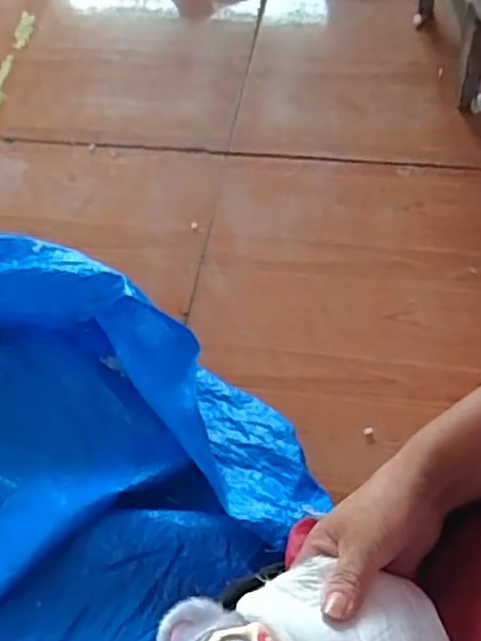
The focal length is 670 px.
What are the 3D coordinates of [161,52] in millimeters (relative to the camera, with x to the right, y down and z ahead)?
(-147, -500, 1365)

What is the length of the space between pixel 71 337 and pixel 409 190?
0.577m

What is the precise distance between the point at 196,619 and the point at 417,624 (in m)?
0.137

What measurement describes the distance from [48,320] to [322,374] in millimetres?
400

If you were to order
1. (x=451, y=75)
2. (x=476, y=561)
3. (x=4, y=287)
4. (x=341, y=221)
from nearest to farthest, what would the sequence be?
(x=476, y=561)
(x=4, y=287)
(x=341, y=221)
(x=451, y=75)

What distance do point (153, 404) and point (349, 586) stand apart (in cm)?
59.3

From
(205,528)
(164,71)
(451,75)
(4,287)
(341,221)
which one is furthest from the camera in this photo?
(164,71)

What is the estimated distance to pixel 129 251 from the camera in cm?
110.3

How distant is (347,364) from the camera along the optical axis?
964 mm

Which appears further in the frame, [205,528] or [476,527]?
[205,528]

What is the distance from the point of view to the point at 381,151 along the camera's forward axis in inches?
45.41

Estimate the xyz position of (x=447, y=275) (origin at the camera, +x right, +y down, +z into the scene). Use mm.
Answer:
(318, -65, 1024)

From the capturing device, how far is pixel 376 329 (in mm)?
994

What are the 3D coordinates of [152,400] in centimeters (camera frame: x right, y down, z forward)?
(-12.3, 11.6, 94.0)

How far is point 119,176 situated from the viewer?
47.56 inches

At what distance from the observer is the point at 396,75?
123.8 cm

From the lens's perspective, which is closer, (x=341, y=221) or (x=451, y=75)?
(x=341, y=221)

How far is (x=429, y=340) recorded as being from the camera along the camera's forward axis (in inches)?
38.25

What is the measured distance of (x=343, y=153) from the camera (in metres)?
1.162

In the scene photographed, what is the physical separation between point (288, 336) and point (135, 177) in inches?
16.50

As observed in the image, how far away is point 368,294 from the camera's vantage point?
1.016 meters

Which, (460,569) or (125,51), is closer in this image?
(460,569)

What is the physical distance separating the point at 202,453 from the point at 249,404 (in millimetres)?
125
